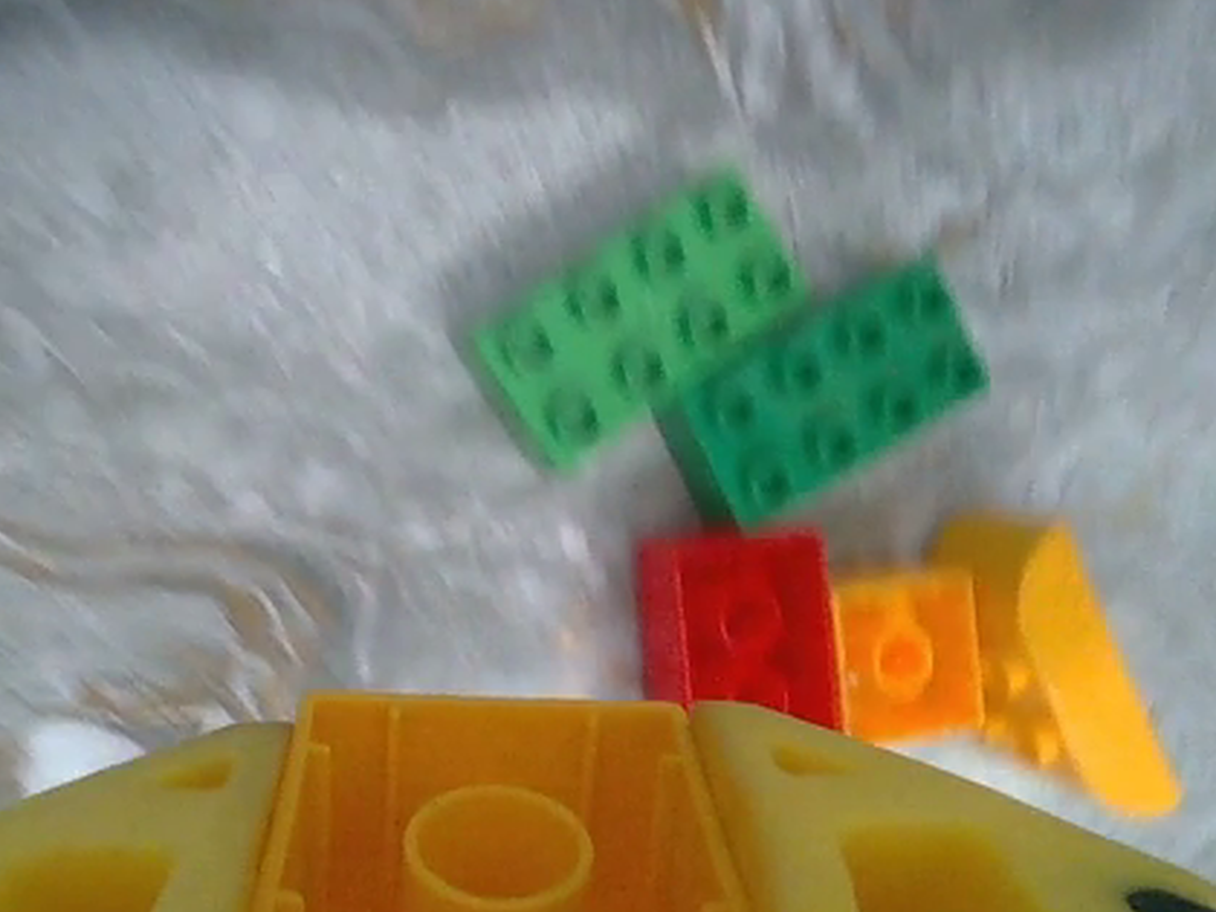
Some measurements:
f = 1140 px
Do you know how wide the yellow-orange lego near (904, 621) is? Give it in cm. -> Approx. 2.9 cm
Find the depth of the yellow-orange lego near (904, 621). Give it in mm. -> Approx. 228 mm
